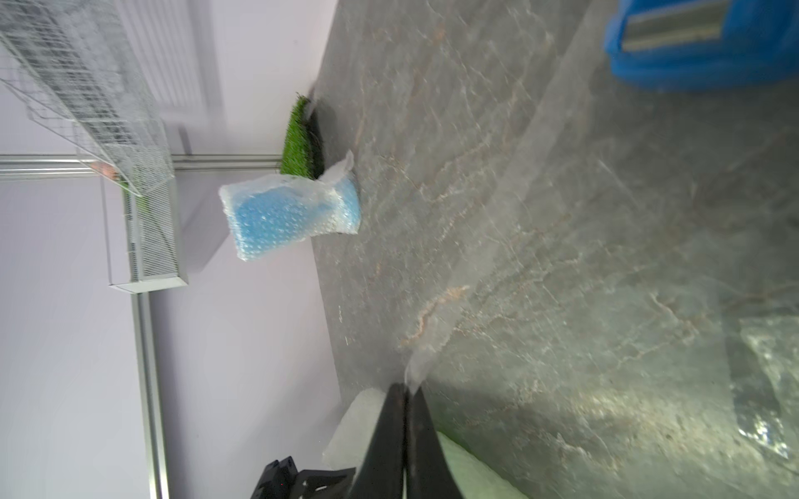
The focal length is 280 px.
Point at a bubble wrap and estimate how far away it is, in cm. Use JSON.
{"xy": [279, 208], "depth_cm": 35.7}
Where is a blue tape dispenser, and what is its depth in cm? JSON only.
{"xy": [675, 44], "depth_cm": 8.8}
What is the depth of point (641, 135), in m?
0.129
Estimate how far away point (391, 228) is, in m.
0.350
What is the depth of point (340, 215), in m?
0.422
